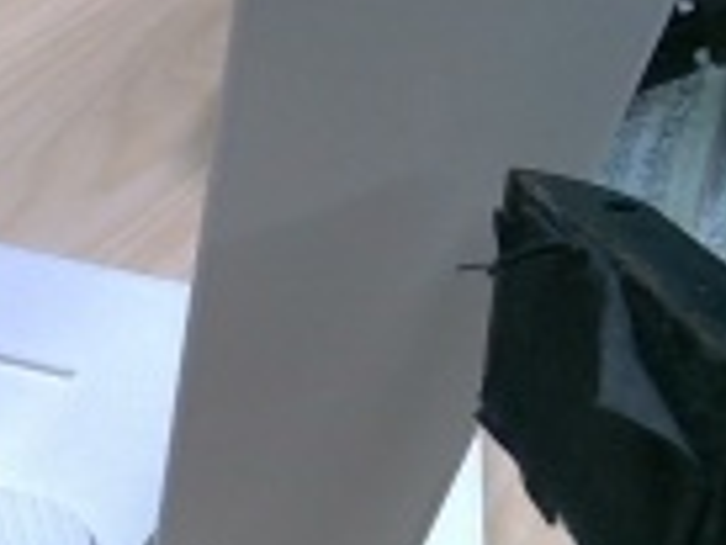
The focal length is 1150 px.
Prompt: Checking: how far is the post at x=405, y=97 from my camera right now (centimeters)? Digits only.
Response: 11.5

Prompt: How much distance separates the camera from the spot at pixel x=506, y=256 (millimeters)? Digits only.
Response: 107

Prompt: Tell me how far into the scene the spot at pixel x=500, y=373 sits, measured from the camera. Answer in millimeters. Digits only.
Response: 108

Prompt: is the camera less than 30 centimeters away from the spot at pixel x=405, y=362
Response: Yes.

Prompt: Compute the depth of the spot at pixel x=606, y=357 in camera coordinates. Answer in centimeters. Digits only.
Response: 8.9

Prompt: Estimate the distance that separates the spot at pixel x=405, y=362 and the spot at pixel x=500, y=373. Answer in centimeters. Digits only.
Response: 3.3

